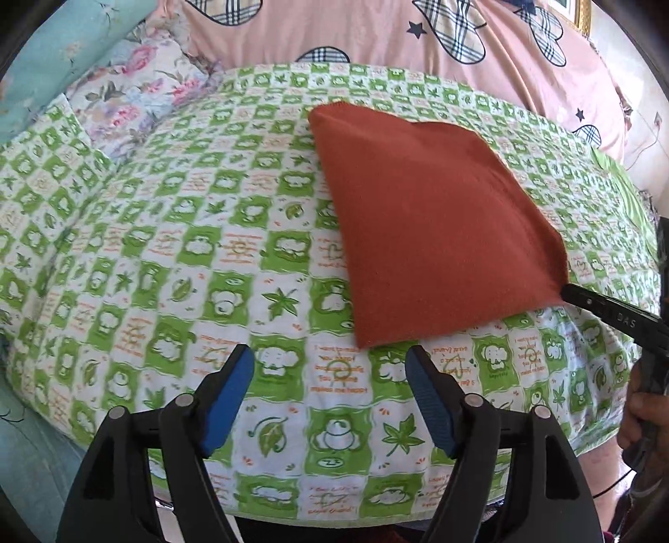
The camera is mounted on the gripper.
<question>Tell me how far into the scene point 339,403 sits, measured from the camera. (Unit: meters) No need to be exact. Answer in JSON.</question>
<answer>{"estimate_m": 0.14}</answer>
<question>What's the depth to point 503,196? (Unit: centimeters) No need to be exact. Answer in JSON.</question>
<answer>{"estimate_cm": 22}</answer>
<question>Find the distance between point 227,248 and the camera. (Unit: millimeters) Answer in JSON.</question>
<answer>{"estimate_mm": 206}</answer>
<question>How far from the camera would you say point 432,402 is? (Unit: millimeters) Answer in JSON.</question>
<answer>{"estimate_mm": 78}</answer>
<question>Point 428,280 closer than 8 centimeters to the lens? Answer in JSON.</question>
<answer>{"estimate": false}</answer>
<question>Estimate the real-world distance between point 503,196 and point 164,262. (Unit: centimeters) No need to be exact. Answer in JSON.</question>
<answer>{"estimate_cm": 34}</answer>
